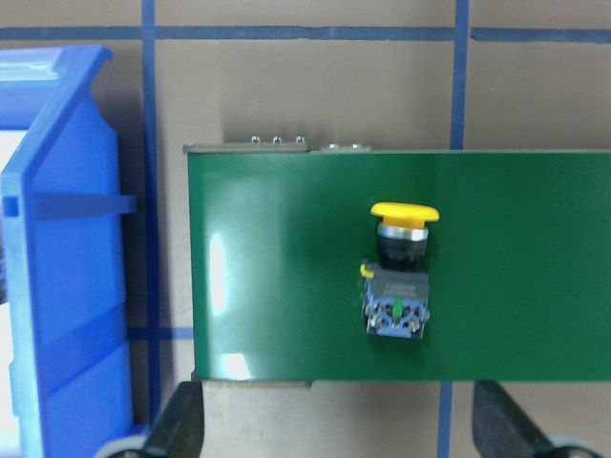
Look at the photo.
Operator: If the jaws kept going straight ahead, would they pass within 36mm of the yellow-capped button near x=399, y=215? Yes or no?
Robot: no
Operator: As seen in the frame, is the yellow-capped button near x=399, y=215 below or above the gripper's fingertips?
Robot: above
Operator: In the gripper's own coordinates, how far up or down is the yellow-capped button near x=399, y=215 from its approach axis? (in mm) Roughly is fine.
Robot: 53 up
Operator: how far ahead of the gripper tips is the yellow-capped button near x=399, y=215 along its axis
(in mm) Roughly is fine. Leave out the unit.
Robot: 126
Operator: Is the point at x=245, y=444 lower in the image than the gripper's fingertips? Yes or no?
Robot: yes
